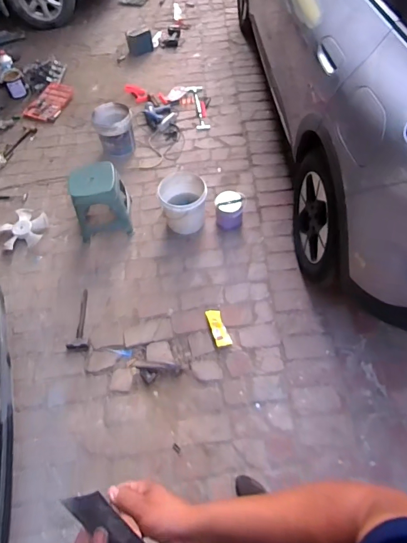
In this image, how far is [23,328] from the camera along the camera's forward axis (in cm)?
194.6

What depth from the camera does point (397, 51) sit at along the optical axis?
112.7 centimetres

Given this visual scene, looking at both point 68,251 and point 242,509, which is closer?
point 242,509

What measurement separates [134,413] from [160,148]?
68.41 inches

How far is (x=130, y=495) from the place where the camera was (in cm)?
53.5

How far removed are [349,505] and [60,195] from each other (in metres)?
2.385

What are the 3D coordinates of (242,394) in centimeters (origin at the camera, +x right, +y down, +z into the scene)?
(17.3, 54.8, 166.5)

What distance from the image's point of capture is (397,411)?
1.589 m

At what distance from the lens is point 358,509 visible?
1.464 feet

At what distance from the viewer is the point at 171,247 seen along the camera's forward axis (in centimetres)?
212.1

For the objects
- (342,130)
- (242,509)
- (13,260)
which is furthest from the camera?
(13,260)

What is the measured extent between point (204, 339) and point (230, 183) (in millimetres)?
1035

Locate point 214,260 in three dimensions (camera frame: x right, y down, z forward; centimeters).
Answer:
(5.9, -5.9, 203.5)

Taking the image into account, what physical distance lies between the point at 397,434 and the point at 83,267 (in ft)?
5.698

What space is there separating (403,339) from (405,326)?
6.0 cm

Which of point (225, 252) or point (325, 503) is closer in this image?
point (325, 503)

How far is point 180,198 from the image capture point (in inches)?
82.80

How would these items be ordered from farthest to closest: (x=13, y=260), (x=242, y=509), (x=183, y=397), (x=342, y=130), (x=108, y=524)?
(x=13, y=260)
(x=183, y=397)
(x=342, y=130)
(x=242, y=509)
(x=108, y=524)

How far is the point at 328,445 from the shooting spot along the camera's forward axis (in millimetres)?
1498

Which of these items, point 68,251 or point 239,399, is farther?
point 68,251

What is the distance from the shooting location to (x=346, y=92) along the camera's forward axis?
1.303 m

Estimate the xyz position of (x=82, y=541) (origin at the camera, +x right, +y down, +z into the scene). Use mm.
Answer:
(-153, 339, 467)

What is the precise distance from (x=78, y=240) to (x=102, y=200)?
34.6 centimetres
